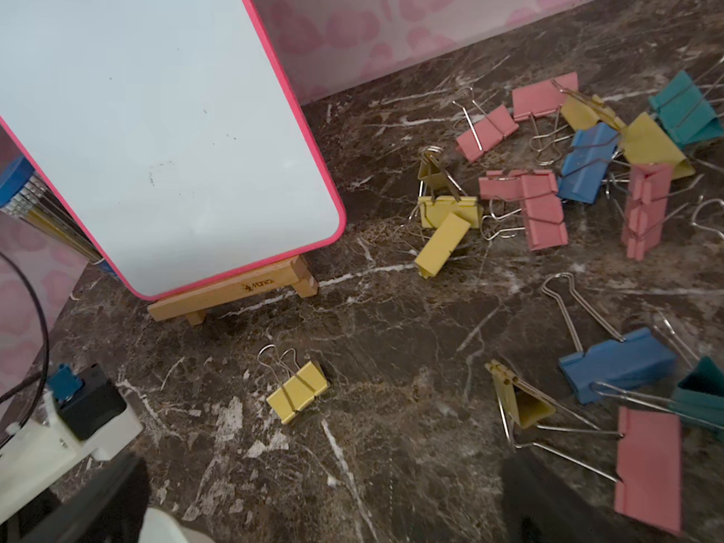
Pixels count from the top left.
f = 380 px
<question>Give the lateral move that would center the gripper on the teal clip at (708,402).
Options: 18.1 centimetres to the right | 18.1 centimetres to the left</question>
<answer>18.1 centimetres to the right</answer>
<question>How far is the wooden stand at (286,274) displaced sideways from the gripper fingers?
Options: 3.1 centimetres to the right | 3.1 centimetres to the left</question>
<answer>3.1 centimetres to the left</answer>
<question>The gripper needs to line up with the pink binder clip at (540,98); what side-to-side move does that take?
Options: 19.7 centimetres to the right | 19.7 centimetres to the left</question>
<answer>19.7 centimetres to the right</answer>
<question>How far forward must the end effector still travel before its fingertips draw level with the wooden stand at (286,274)?
Options: 44.0 centimetres | 23.6 centimetres | 12.6 centimetres</question>
<answer>23.6 centimetres</answer>
<question>If the gripper moves 22 centimetres in the direction it points, is it still short of the pink binder clip at (540,98), or not?
Options: Yes | No</question>
<answer>Yes</answer>
<question>In the gripper's own coordinates, how far up or down is the pink binder clip at (540,98) from its approach axis?
Options: 5.8 centimetres down | 5.8 centimetres up</question>
<answer>5.8 centimetres up</answer>
